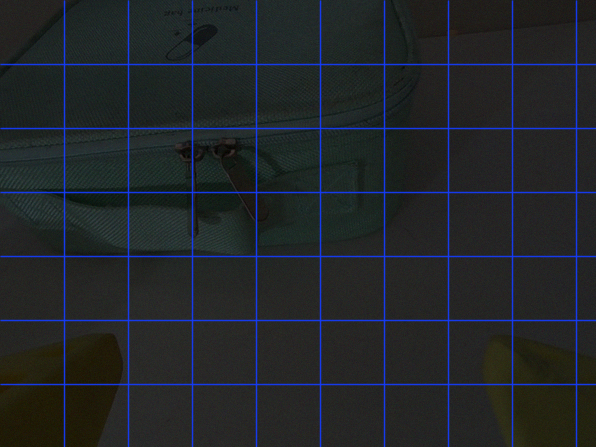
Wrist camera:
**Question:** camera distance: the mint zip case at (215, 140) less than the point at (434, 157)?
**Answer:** Yes.

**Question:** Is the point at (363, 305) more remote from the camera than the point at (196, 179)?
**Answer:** Yes.

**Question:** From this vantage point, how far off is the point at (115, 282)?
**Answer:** 22.0cm.

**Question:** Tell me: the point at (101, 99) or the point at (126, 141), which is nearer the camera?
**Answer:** The point at (126, 141).

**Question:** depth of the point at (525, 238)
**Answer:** 19.6cm.

